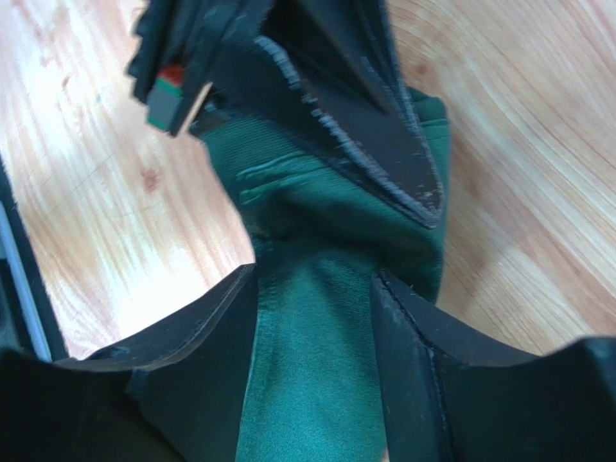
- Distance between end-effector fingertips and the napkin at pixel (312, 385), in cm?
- around 6.4 cm
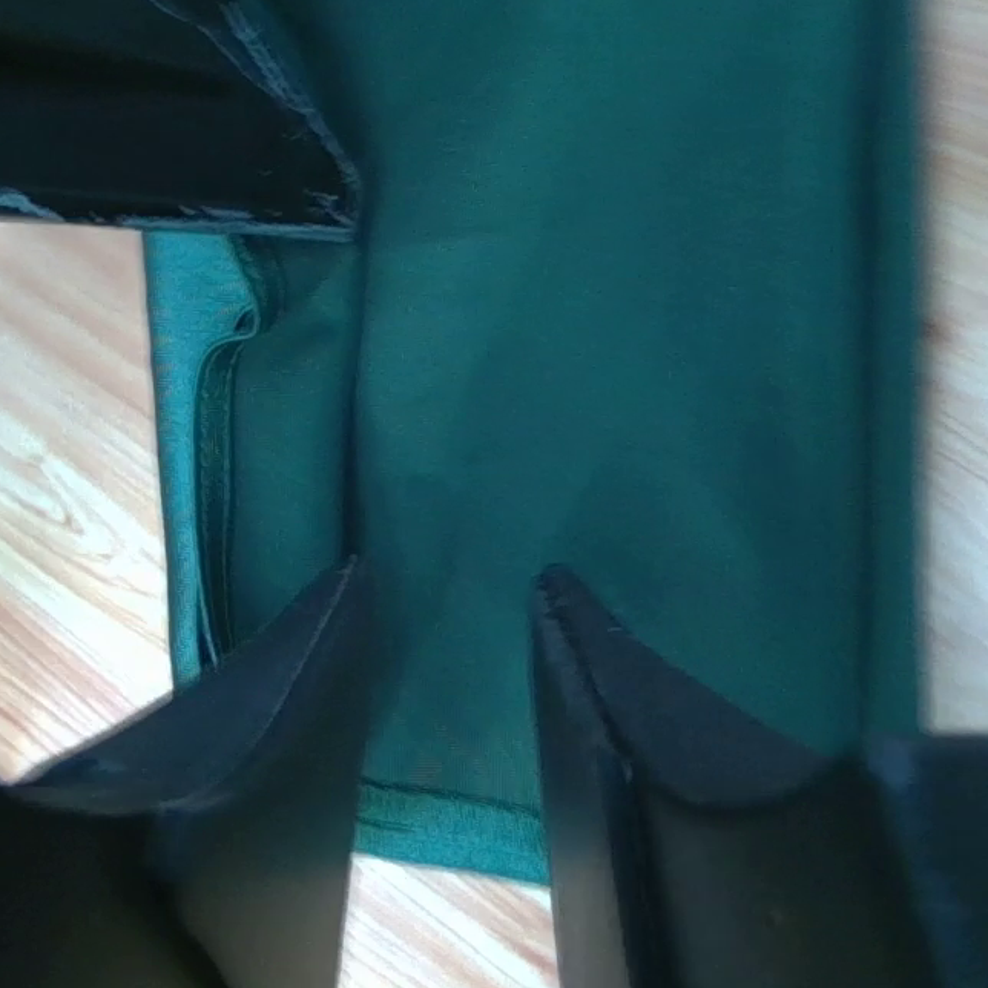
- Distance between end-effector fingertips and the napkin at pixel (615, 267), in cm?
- around 7.3 cm
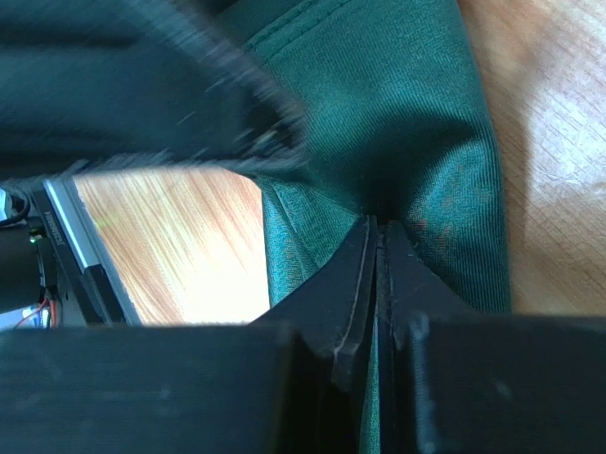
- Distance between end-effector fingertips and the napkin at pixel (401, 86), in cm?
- around 4.5 cm
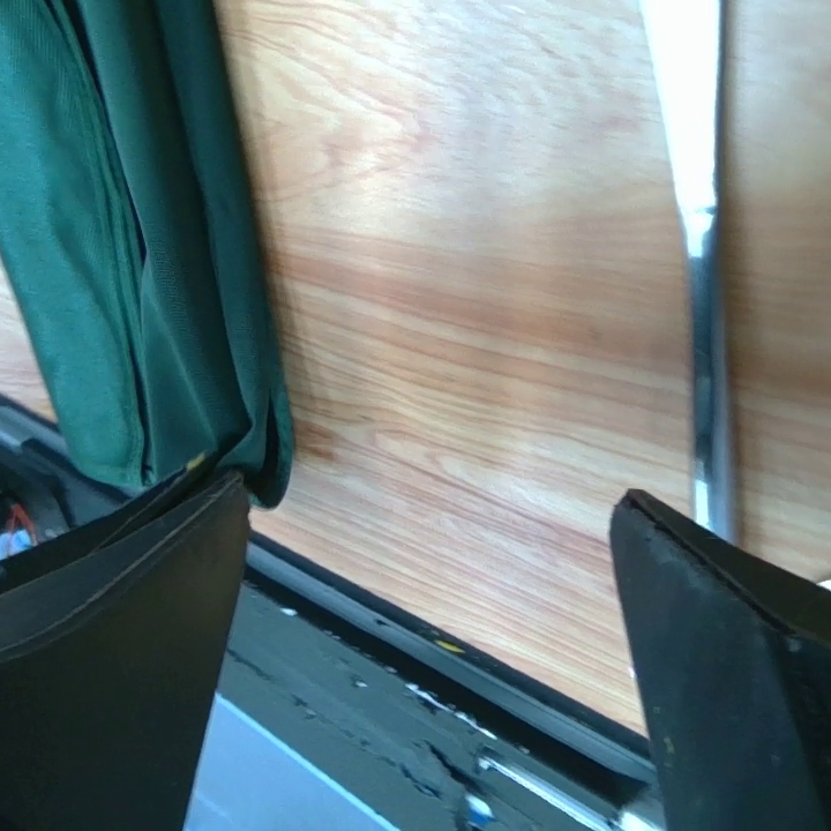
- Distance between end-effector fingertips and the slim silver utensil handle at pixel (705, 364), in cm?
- around 6.1 cm
